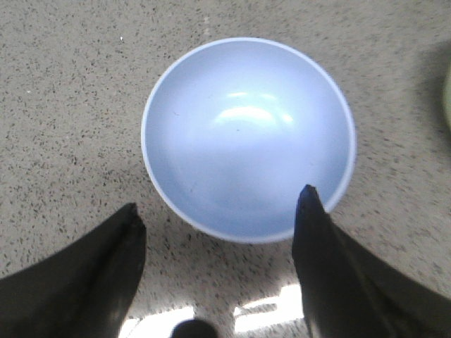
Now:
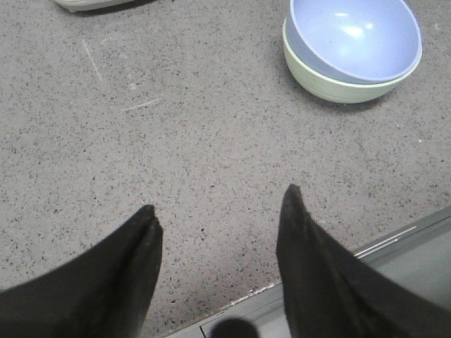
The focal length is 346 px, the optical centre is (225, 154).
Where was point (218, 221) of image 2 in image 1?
hidden
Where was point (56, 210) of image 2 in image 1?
hidden
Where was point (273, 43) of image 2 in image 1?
[422, 54]
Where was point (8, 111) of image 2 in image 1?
[68, 100]
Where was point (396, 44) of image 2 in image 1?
out of view
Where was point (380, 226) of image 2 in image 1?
out of view
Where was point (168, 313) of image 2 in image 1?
out of view
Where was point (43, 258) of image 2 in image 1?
hidden
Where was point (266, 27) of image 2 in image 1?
[416, 26]
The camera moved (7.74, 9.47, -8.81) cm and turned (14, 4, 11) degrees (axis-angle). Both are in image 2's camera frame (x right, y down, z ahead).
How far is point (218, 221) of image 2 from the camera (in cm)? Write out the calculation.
Match in image 1: hidden, so can't triangulate
Depth by eye ~ 30.1 cm
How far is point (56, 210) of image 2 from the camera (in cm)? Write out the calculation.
Match in image 1: hidden, so can't triangulate
Depth by eye ~ 30.4 cm
